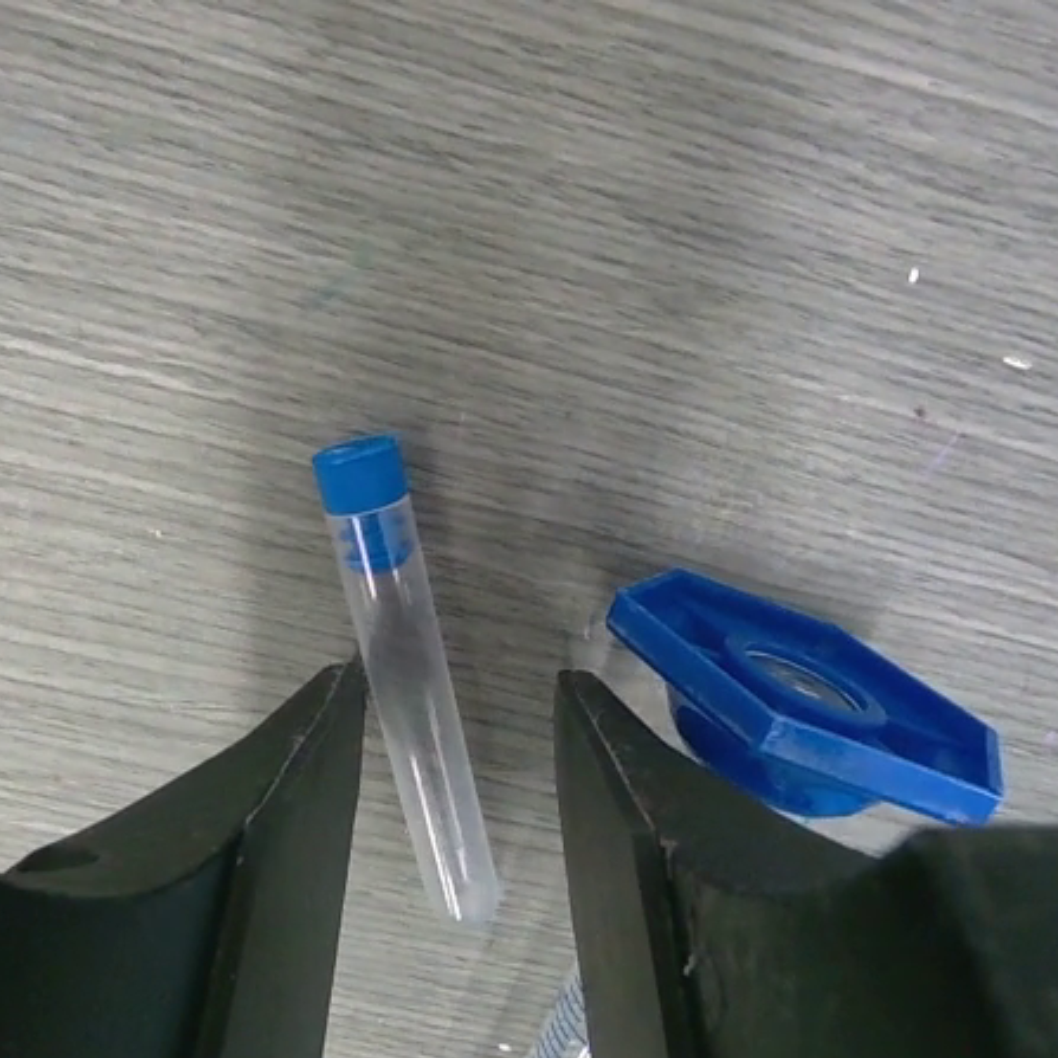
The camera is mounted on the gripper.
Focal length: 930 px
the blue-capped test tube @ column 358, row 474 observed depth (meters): 0.134
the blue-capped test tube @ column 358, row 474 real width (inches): 0.5
